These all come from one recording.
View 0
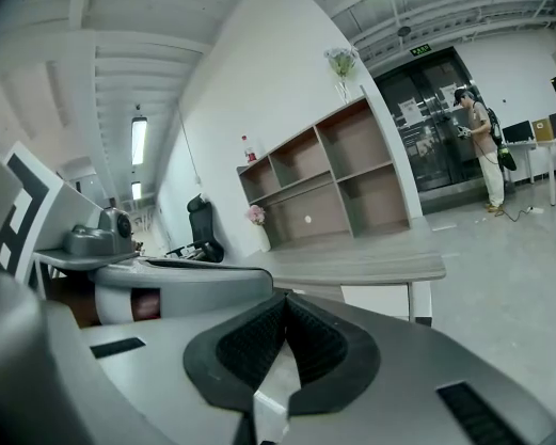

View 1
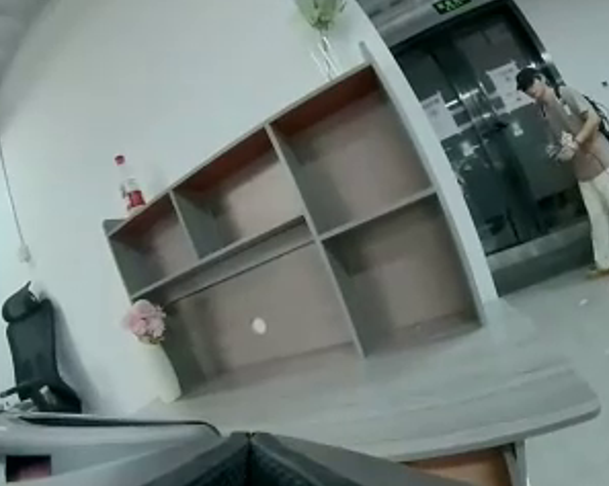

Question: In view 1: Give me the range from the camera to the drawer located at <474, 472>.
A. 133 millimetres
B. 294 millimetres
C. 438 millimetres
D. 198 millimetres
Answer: B. 294 millimetres

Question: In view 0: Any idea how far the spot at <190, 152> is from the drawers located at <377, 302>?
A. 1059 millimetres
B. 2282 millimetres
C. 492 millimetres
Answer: B. 2282 millimetres

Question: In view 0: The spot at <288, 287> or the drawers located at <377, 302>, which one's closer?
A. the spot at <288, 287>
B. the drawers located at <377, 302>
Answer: B. the drawers located at <377, 302>

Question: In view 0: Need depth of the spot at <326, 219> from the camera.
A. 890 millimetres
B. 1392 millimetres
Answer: A. 890 millimetres

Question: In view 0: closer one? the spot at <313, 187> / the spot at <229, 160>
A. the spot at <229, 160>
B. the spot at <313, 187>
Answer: B. the spot at <313, 187>

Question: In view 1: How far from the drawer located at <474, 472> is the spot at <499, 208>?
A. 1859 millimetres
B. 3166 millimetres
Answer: B. 3166 millimetres

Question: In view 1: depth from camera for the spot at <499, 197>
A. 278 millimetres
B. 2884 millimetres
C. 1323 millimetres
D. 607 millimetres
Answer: B. 2884 millimetres

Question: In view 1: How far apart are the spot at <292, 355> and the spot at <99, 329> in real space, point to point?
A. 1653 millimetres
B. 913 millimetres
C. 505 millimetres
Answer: B. 913 millimetres

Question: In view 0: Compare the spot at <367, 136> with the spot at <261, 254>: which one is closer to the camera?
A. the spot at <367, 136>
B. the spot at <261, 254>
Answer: A. the spot at <367, 136>

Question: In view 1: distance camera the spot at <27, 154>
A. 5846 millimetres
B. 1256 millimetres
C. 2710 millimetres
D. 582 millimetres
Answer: B. 1256 millimetres

